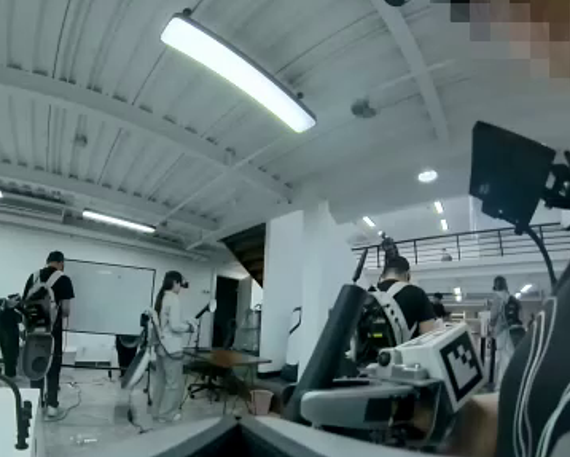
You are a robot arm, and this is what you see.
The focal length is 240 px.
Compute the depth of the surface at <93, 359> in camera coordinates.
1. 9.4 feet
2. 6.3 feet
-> 1. 9.4 feet
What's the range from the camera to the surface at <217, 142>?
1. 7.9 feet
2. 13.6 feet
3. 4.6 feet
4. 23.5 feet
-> 1. 7.9 feet
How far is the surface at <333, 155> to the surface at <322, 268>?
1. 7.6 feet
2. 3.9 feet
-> 2. 3.9 feet
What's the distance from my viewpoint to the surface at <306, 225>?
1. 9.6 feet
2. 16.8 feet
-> 1. 9.6 feet
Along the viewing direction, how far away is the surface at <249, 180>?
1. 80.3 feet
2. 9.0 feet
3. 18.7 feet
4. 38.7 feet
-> 2. 9.0 feet
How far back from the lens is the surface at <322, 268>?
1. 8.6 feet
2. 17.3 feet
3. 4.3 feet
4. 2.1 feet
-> 1. 8.6 feet
